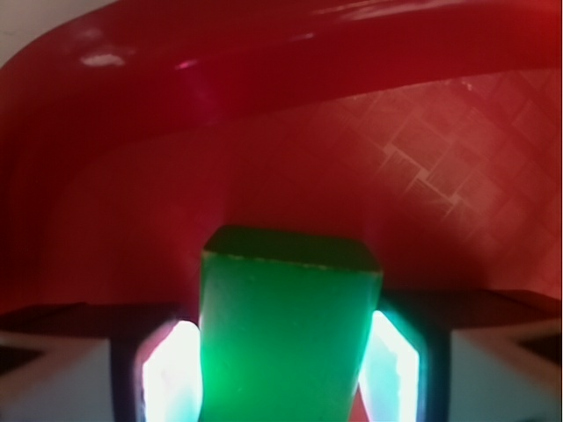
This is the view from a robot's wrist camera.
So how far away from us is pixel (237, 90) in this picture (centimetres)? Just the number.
8.0
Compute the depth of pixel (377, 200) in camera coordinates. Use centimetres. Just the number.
8.4
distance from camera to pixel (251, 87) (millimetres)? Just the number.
80
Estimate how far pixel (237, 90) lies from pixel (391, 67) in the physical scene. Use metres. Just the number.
0.043
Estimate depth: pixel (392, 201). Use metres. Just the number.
0.084
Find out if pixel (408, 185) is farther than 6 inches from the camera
No.
